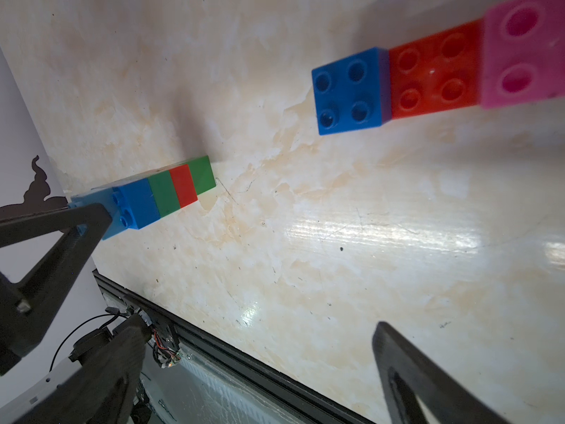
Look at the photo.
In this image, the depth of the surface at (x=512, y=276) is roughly 15.0 cm.
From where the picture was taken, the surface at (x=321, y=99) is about 12.5 cm away.
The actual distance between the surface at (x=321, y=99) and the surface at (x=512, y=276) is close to 14.1 cm.
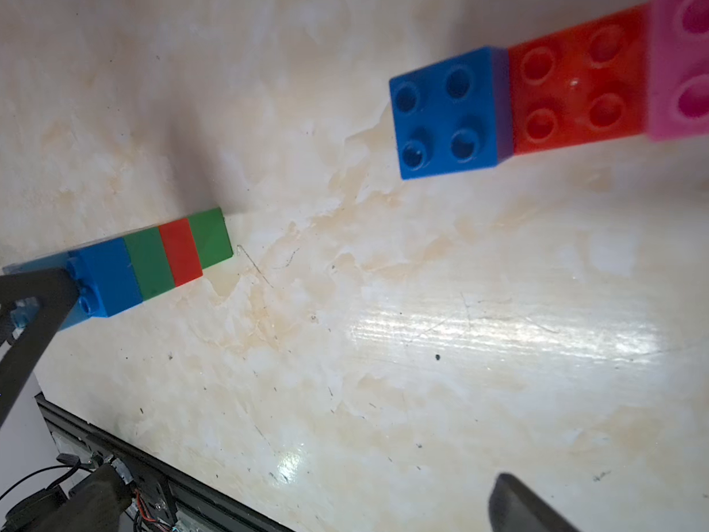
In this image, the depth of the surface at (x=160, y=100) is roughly 24.1 cm.
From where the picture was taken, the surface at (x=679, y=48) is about 10.0 cm away.
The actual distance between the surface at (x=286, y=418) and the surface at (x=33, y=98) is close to 34.2 cm.
